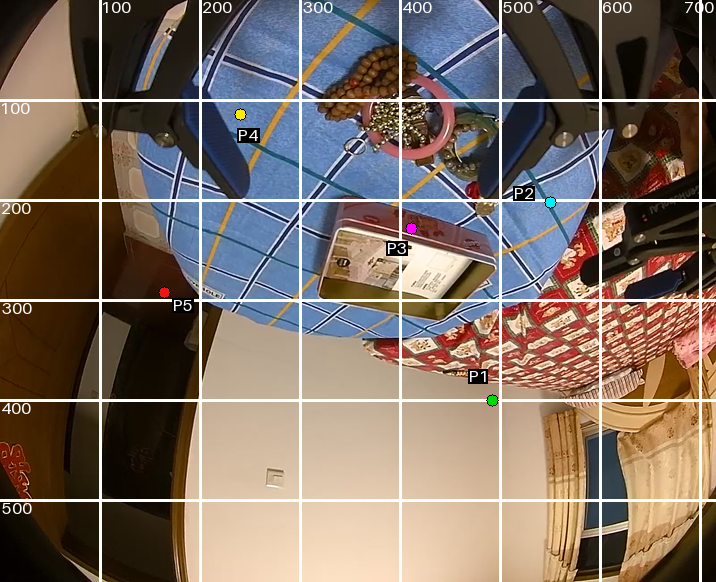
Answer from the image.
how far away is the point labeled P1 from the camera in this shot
approx. 206.7 cm
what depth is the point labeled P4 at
approx. 20.3 cm
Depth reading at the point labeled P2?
approx. 25.7 cm
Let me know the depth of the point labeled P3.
approx. 28.7 cm
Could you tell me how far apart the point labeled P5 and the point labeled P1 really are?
approx. 301.4 cm
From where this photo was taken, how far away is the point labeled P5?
approx. 189.3 cm
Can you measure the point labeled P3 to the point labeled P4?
approx. 21.1 cm
